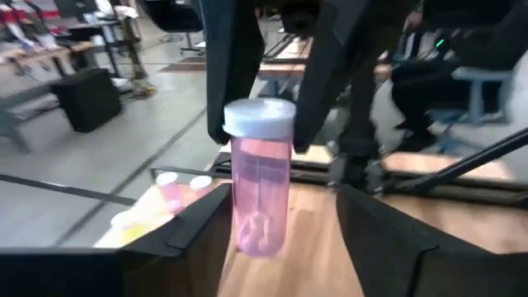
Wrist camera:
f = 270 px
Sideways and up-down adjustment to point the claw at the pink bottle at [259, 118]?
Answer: Left: 1.2 centimetres, up: 3.4 centimetres.
